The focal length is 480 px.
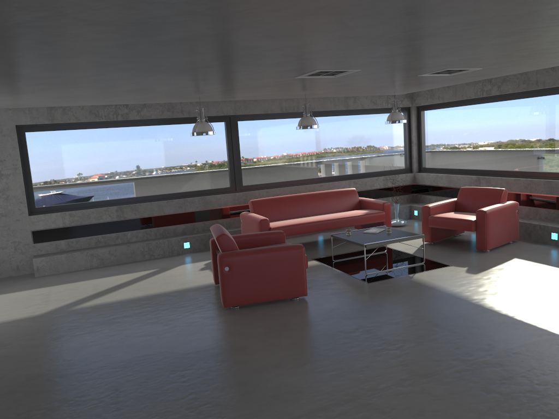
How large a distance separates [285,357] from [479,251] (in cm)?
446

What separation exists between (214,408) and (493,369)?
2.22 metres

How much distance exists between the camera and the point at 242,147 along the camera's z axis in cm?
952

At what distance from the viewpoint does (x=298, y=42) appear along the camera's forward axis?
12.0 ft

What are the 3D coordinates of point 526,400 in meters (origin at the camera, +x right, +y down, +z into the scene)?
(1.74, 1.34, 3.40)

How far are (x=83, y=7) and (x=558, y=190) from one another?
7719 millimetres

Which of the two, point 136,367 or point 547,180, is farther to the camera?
point 547,180

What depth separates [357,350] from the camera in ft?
14.3

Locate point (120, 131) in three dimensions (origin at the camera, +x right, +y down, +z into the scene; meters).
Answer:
(-2.82, -1.38, 8.59)

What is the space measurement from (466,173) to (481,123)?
1.04 meters

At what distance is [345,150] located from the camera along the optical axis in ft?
34.2

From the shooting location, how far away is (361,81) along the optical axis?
6.63m

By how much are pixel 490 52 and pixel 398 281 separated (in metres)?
2.96

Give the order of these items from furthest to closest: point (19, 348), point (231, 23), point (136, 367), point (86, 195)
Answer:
1. point (86, 195)
2. point (19, 348)
3. point (136, 367)
4. point (231, 23)

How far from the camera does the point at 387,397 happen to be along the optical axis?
3.56 m

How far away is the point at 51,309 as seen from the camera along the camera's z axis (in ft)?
20.2

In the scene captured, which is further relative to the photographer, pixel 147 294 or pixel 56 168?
pixel 56 168

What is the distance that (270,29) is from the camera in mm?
3139

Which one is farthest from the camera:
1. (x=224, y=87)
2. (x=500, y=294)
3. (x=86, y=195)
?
(x=86, y=195)

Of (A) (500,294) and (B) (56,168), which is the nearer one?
(A) (500,294)

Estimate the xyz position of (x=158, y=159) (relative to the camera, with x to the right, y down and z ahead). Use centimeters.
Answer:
(-223, -93, 890)

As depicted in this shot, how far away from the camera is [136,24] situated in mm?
2782

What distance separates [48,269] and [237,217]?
3.44 metres
